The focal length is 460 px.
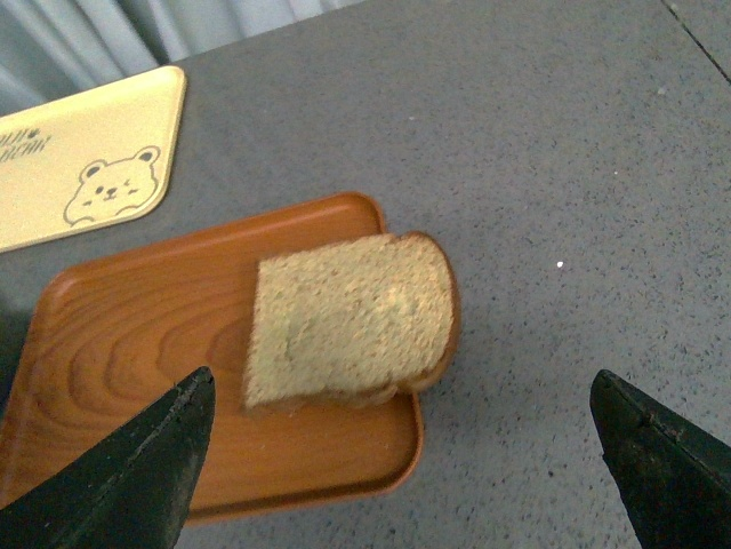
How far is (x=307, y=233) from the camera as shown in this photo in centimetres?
36.8

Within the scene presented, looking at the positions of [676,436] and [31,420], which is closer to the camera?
[676,436]

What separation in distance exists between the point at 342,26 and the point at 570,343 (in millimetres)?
428

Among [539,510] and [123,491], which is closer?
[123,491]

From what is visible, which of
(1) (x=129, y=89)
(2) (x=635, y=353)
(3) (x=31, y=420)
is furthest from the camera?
(1) (x=129, y=89)

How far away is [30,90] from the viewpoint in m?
0.580

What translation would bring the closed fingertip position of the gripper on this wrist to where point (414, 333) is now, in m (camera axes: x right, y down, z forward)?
(0.021, 0.009, 0.171)

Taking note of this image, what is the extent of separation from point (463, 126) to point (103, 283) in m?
0.343

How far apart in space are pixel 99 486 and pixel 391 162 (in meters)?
0.354

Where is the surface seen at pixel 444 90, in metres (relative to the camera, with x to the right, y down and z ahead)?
(0.073, -0.174, 0.417)

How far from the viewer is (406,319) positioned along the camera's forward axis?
277mm

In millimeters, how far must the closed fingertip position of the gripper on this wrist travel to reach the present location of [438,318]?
173

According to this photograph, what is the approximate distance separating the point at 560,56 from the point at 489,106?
8.4 centimetres

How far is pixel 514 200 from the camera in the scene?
34.0 cm

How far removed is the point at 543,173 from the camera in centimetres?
34.6

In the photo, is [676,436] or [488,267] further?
[488,267]

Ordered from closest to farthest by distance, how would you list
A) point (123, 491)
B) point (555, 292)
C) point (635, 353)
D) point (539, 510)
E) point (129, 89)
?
point (123, 491), point (539, 510), point (635, 353), point (555, 292), point (129, 89)

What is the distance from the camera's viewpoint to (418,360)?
262 mm

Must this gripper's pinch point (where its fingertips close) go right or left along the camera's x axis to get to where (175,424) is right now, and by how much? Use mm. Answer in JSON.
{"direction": "left", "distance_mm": 42}

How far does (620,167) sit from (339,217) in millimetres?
214

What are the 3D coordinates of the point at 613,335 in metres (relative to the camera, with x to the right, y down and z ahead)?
(0.151, 0.034, 0.275)

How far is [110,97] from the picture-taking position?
0.552m

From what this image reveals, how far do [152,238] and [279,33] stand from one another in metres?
0.296

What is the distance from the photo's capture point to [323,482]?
0.272 metres

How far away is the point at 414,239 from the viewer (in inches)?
11.86

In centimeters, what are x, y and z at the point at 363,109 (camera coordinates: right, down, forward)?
(-0.2, -16.2, 43.2)

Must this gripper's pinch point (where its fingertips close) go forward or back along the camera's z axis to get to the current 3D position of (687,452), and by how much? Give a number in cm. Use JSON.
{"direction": "back", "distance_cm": 2.7}
